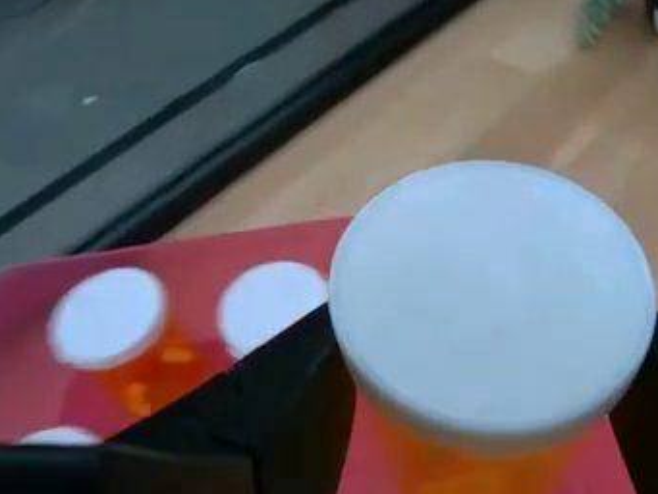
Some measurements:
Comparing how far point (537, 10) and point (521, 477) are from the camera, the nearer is point (521, 477).
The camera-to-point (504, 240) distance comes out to 8.7 centimetres.
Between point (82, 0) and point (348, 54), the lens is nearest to point (348, 54).
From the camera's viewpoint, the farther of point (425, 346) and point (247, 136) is point (247, 136).
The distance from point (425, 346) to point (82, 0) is 258.9 centimetres.
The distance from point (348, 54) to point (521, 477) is 39.1 centimetres.
